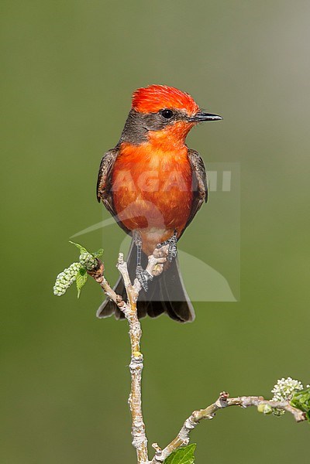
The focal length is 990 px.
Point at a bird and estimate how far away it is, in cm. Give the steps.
Location: (155, 193)
Edge pixels: (150, 316), (160, 87)
Span in the image = √((160 − 150)² + (316 − 87)²) = 229 px
Physical span ≈ 12.7 cm
Depth = focal length × physical span ÷ span in the image = 990 × 12.7 ÷ 229 = 54.9 cm
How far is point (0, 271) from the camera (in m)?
0.720
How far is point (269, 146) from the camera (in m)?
0.655
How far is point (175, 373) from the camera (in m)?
0.685
